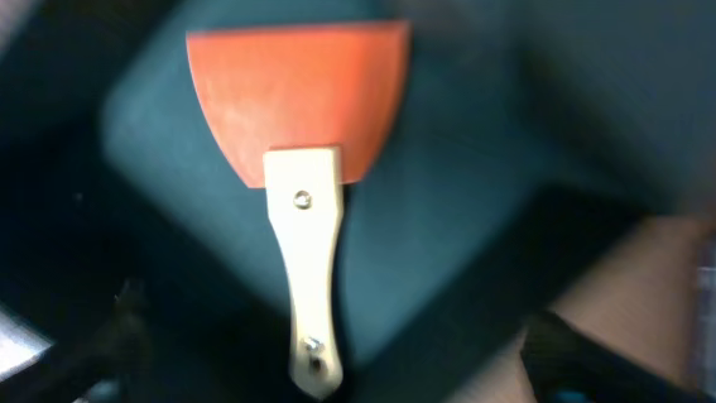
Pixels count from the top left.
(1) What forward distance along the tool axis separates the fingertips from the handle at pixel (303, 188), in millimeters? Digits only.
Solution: 103
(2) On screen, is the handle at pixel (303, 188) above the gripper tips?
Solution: yes
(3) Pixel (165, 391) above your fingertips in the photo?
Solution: no
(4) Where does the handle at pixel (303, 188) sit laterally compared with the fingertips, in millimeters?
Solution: 13 to the left
